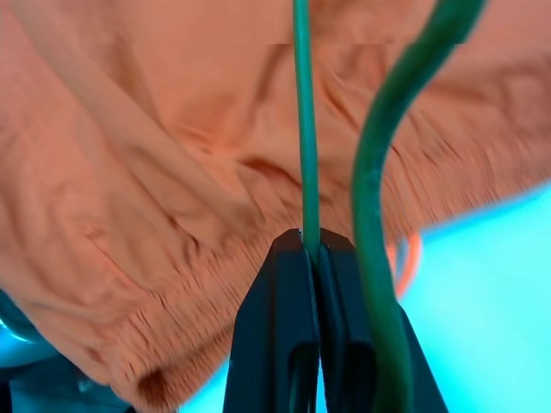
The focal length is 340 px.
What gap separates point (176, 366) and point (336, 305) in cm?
7.7

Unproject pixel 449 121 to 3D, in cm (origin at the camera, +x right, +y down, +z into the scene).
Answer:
(6.4, -3.1, 12.2)

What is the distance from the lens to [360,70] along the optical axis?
0.423 feet

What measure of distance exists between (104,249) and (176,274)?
2.9 centimetres

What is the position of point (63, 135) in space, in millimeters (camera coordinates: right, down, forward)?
(-82, -28, 129)

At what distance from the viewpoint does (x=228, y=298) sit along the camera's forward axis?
0.111 metres

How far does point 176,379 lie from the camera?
0.117 meters

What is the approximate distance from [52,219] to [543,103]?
0.190 m

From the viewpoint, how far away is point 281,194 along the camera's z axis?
0.117 meters

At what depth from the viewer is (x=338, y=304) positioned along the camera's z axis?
6.5 centimetres

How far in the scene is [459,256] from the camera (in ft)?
0.458

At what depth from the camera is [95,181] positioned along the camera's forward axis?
0.122m

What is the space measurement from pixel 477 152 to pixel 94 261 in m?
0.143

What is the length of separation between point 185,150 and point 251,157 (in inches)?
0.92

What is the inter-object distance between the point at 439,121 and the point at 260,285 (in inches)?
3.68

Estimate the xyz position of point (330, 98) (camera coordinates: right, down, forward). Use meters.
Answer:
(0.021, -0.041, 0.126)

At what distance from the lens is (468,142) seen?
0.395 feet

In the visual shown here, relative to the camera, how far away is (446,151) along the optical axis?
4.70 inches
